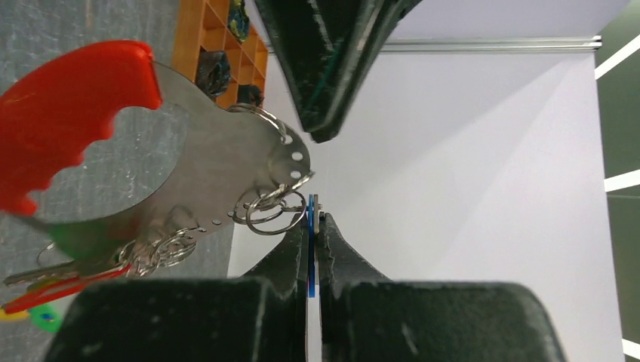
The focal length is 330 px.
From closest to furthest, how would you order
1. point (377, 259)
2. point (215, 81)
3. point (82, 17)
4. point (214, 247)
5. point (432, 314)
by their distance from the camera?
point (432, 314)
point (82, 17)
point (215, 81)
point (214, 247)
point (377, 259)

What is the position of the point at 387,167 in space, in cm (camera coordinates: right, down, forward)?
(18.7, -3.9, 88.3)

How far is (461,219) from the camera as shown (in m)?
0.828

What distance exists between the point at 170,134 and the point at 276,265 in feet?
1.869

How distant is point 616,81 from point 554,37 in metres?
2.060

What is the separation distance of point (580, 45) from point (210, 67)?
95.5cm

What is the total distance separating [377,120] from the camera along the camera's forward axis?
0.915 m

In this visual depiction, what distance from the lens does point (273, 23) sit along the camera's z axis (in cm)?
15.3

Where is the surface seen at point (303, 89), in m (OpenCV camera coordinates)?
(-0.007, -0.043, 0.151)

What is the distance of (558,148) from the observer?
2.731ft

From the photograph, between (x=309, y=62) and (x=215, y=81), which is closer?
(x=309, y=62)

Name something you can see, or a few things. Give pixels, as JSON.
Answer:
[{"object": "blue key", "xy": [309, 204]}]

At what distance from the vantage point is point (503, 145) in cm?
85.3

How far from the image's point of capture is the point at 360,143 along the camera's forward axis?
90.7 cm

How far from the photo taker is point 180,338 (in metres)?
0.031

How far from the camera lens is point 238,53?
74.0 cm

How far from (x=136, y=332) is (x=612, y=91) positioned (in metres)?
3.171

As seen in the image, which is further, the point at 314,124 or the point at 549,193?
the point at 549,193
